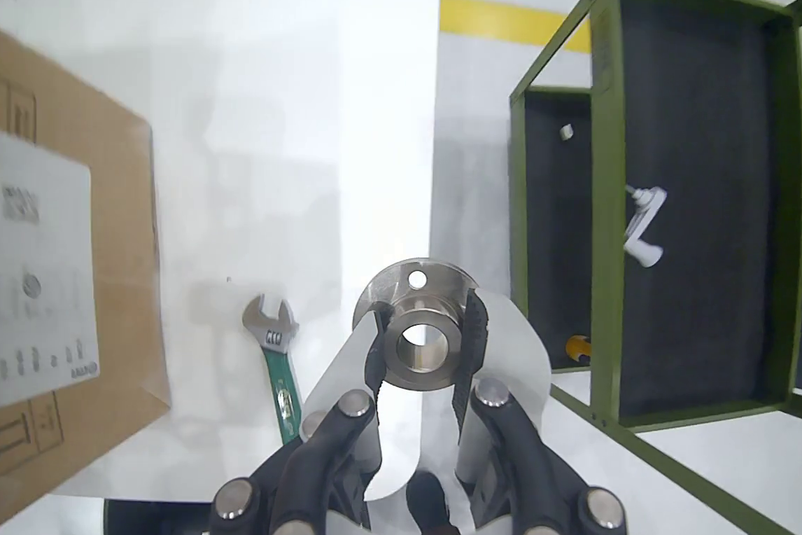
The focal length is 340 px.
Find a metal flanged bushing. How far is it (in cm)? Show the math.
Pixel: (416, 290)
Edges: (395, 385), (424, 258)
Apparent span = √((424 − 395)² + (385 − 258)²) = 130 px
Physical span ≈ 5.2 cm
Depth = focal length × physical span ÷ apparent span = 340 × 5.2 ÷ 130 = 13.6 cm
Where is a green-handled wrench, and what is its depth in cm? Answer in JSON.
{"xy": [273, 333], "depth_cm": 27.5}
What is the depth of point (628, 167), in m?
0.477
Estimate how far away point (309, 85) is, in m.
0.257
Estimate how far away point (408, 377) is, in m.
0.134
